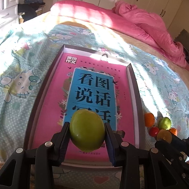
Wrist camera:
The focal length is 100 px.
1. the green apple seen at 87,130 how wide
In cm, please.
roughly 3.6cm
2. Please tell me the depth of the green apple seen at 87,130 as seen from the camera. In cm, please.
The camera is 9.6cm from the green apple seen at 87,130.
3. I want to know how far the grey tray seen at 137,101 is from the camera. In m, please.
Around 0.233m.
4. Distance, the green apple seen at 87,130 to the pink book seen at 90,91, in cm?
About 14.8cm apart.
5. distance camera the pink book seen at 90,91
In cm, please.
Depth: 23.6cm.
